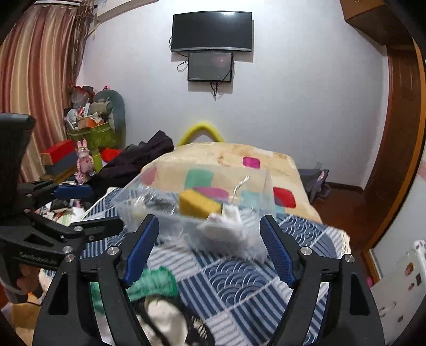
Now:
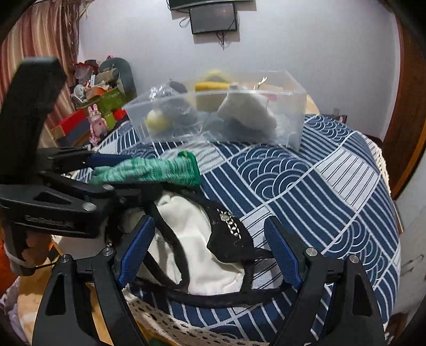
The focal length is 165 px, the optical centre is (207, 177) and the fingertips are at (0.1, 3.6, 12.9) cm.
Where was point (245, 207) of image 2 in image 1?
[212, 311]
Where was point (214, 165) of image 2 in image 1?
[190, 273]
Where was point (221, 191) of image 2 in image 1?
[194, 296]
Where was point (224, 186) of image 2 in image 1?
[197, 292]
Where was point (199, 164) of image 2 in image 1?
[178, 271]
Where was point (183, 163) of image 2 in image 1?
[165, 281]
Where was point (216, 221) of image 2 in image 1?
[191, 327]
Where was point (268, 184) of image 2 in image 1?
[231, 294]
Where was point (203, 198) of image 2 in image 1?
[181, 304]
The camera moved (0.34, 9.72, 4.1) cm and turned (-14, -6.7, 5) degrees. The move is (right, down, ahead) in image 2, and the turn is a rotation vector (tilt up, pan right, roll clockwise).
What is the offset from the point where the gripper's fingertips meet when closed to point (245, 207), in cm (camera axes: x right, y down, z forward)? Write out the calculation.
In image 1: (212, 311)
Lens distortion: too large to triangulate
Estimated depth ≈ 15.0 cm
Right of the camera ≈ 3.6 cm
Down from the camera ≈ 2.8 cm
From the fingertips = (right, down, depth) − fingertips = (3.6, 2.8, 15.0) − (0.1, 3.6, 12.9) = (3.5, -0.8, 2.1) cm
Between the fingers? no
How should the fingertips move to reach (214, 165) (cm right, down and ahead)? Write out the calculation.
In image 1: (190, 273)
Lens distortion: too large to triangulate
Estimated depth ≈ 19.2 cm
Right of the camera = (x − centre x) × depth ÷ focal length = (214 − 207) × 19.2 ÷ 165 = 0.8 cm
Down from the camera = (y − centre y) × depth ÷ focal length = (165 − 177) × 19.2 ÷ 165 = -1.4 cm
From the fingertips = (right, down, depth) − fingertips = (0.8, -1.4, 19.2) − (0.1, 3.6, 12.9) = (0.7, -5.0, 6.3) cm
Between the fingers? no
